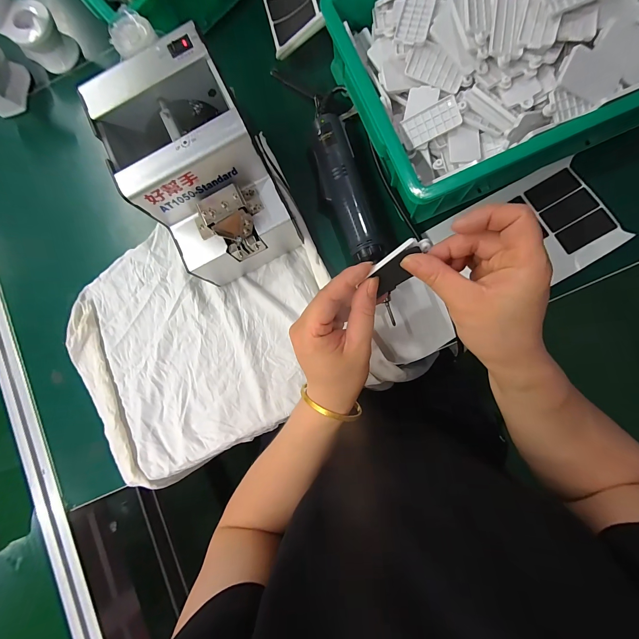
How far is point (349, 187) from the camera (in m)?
0.338
